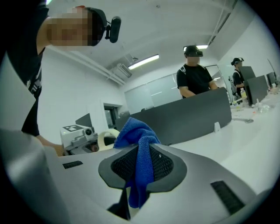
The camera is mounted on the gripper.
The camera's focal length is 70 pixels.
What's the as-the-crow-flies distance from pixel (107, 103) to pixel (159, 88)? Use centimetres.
That's roughly 210.1 cm.
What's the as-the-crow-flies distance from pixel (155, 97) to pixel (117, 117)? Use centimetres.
That's roughly 190.0 cm.
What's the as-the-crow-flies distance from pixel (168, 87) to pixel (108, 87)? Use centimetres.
That's roughly 240.5 cm.
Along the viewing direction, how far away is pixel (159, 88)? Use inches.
Pixel (159, 88) sits about 99.5 in away.
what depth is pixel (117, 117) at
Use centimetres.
Close to 294.4 cm.
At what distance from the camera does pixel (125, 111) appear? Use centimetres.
Approximately 159.3 cm.
